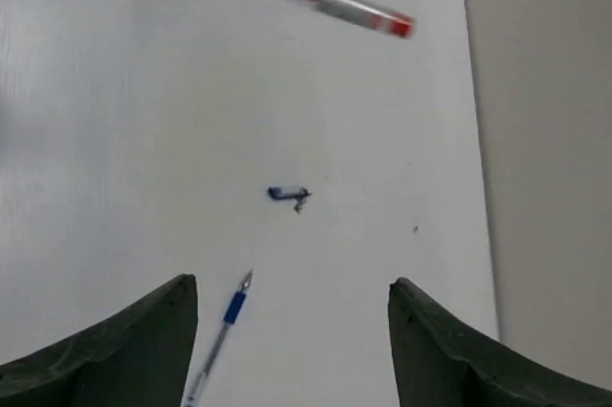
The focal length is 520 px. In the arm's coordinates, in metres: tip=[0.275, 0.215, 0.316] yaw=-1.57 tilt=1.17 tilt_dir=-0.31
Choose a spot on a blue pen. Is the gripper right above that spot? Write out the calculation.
Blue pen: pixel (235, 307)
Where the gripper would land: (68, 308)
Gap right in the picture ≈ 0.138 m
Gap up in the picture ≈ 0.004 m
Picture right, in the arm's axes = (cos(yaw), sin(yaw)) = (cos(-1.57), sin(-1.57)) = (0.001, -1.000)
Picture up, in the arm's axes = (-sin(yaw), cos(yaw)) = (1.000, 0.001)
Move = gap right * picture right + gap up * picture up = 0.138 * (0.001, -1.000) + 0.004 * (1.000, 0.001) = (0.004, -0.138) m
Target = tip + move = (0.275, 0.215) + (0.004, -0.138) = (0.279, 0.077) m
Distance to move = sqrt(0.004^2 + (-0.138)^2) = 0.138 m
Lined up (within 0.02 m)? 0.138 >= 0.02, so no
